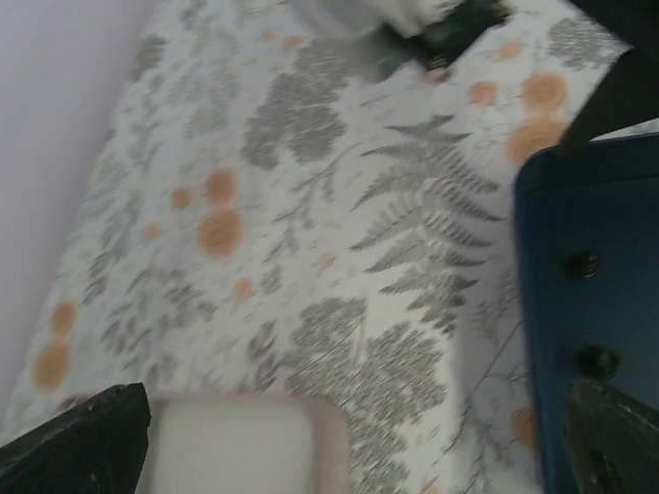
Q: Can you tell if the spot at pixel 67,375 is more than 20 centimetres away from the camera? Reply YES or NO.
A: YES
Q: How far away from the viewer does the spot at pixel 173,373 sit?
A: 32.9 centimetres
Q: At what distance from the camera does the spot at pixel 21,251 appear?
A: 37.8 centimetres
